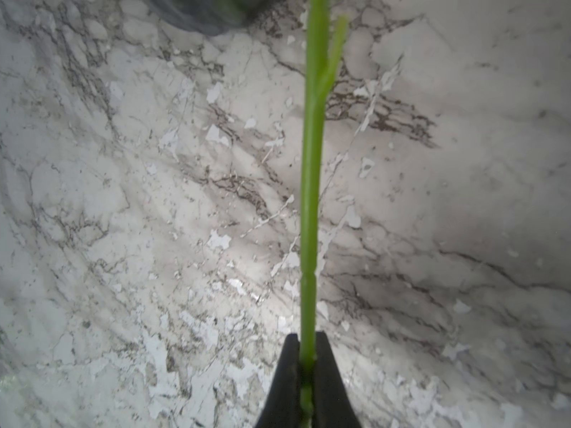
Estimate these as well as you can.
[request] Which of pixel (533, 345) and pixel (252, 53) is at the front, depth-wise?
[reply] pixel (533, 345)
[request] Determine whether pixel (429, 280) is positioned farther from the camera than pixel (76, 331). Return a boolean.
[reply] false
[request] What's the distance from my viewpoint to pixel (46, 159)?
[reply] 0.204 m
